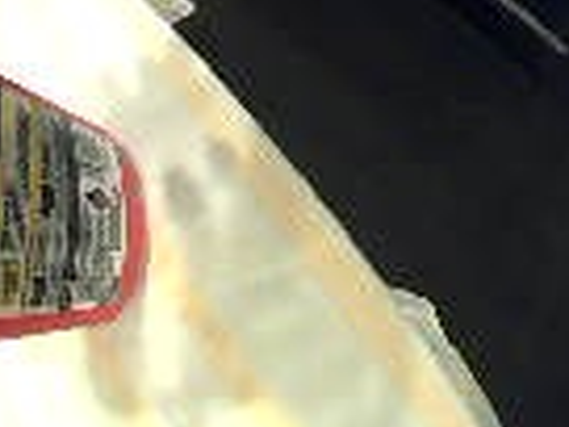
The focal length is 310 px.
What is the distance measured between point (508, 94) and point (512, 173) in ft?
0.79

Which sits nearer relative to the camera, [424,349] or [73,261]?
[73,261]

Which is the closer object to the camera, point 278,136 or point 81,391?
point 81,391

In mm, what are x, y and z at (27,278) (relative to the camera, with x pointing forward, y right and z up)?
(83, -86, -23)

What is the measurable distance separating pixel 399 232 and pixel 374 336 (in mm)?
678

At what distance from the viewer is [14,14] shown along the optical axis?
0.24 metres

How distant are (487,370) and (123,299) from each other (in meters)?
0.89

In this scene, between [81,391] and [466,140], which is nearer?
[81,391]

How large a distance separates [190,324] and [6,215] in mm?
99

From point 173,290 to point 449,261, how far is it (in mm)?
754

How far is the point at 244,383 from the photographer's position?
0.453 ft

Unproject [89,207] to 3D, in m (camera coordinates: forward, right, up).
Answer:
(0.115, -0.080, 0.003)

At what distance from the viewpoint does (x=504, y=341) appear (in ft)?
2.27

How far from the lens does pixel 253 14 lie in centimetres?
93.0

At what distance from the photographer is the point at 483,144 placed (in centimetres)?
77.6

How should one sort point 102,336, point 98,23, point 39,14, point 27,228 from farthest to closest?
point 39,14, point 98,23, point 102,336, point 27,228

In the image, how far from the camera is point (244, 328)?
0.14 metres

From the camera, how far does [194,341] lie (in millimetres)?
145

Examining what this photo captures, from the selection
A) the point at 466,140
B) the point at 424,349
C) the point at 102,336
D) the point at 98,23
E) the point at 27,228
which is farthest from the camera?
the point at 466,140

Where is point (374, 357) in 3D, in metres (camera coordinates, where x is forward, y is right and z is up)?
(0.133, 0.042, -0.064)

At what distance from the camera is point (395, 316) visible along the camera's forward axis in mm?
136

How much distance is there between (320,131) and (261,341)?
2.470 ft

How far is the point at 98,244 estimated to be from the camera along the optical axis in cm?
11.7
